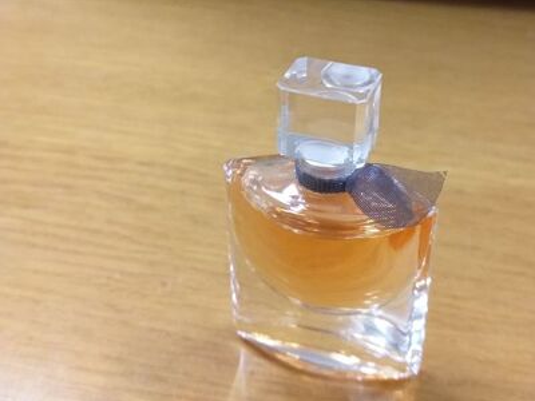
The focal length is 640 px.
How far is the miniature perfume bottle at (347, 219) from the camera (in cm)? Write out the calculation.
Edges: (334, 61), (334, 376)
Physical size ≈ 5.3 cm
Size in the image = 376 - 61 = 315 px
Distance from the camera = focal length · physical size / size in the image = 640 · 5.3 / 315 = 10.8 cm
